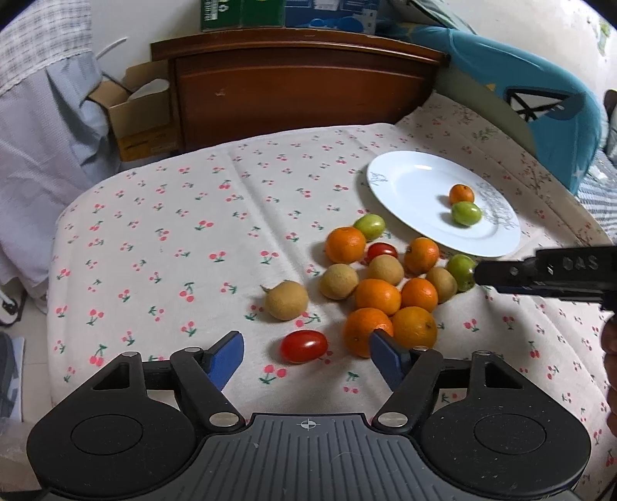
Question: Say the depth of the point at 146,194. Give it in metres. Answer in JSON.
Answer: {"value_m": 0.287}

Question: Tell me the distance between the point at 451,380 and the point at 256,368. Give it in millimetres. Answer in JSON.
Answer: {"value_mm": 126}

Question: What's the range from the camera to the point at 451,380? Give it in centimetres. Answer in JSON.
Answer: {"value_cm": 8.4}

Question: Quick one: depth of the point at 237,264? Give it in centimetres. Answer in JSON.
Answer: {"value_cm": 23.1}

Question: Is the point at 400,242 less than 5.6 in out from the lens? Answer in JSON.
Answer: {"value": false}

